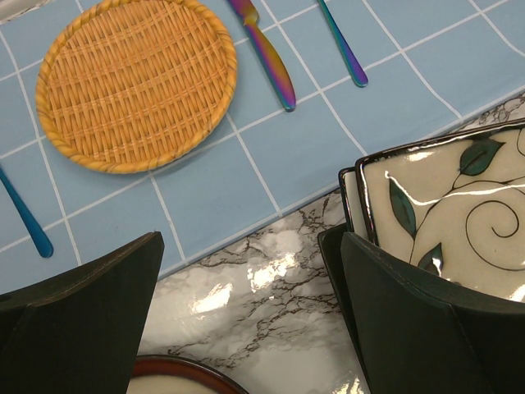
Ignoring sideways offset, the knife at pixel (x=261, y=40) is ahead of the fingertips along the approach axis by 220 mm.
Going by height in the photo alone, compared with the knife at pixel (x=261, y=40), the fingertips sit lower.
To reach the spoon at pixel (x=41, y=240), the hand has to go left.
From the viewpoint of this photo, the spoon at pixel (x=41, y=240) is 268 mm away.
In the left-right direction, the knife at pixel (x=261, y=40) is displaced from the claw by 3 mm right.
